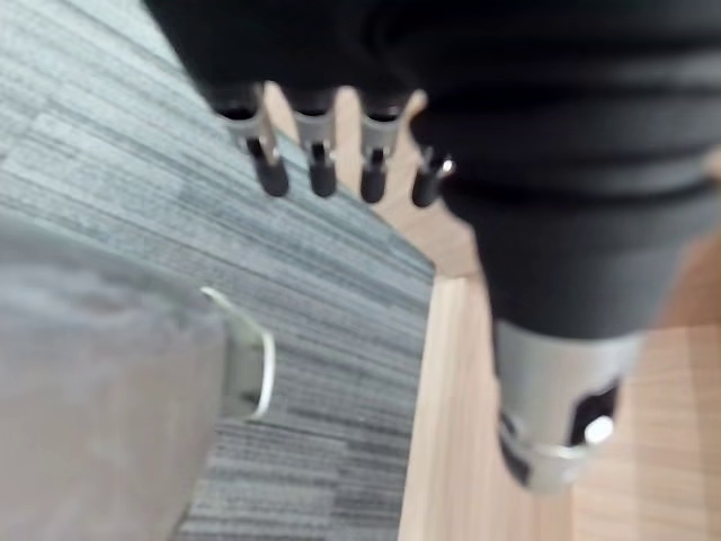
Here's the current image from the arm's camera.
### Distance from camera: which is greater, pixel 683,307 or pixel 210,400? Format: JSON
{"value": "pixel 683,307"}

### How much more distant from the viewpoint is pixel 512,516 than pixel 95,27? Use inches. Format: JSON
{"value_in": 4.9}

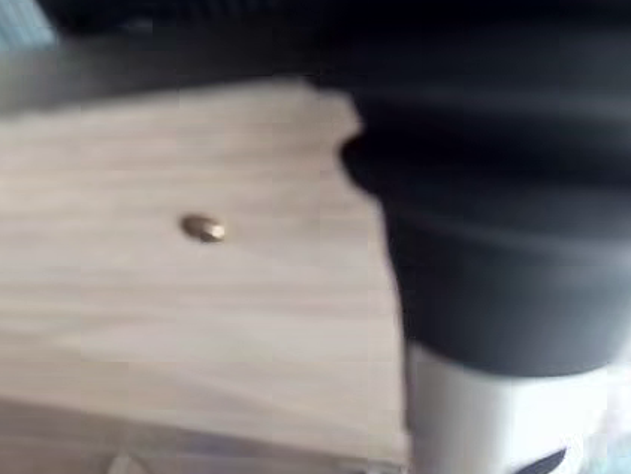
### How much more distant from the viewpoint is pixel 380,444 than pixel 464,298? Use inches. Format: JSON
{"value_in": 9.8}

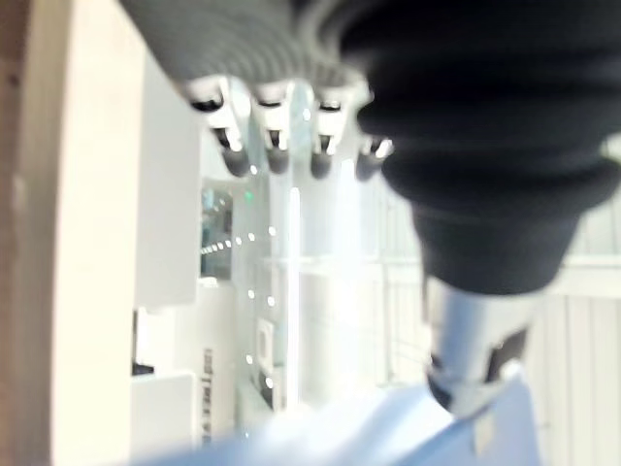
### How much more distant from the viewpoint is pixel 560,232 than pixel 444,164? Use inches. Format: JSON
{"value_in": 0.9}

